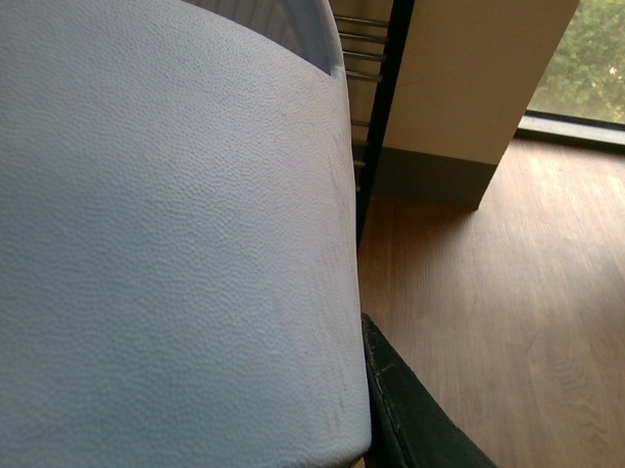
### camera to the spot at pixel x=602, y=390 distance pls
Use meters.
Relative to the camera, the spot at pixel x=602, y=390 sits at a depth of 0.606 meters.

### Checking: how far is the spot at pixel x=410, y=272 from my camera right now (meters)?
Looking through the camera, the spot at pixel x=410, y=272 is about 0.724 meters away.

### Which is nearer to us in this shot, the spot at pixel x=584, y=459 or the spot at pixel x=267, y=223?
Looking at the spot at pixel x=584, y=459 and the spot at pixel x=267, y=223, the camera sits closer to the spot at pixel x=267, y=223.

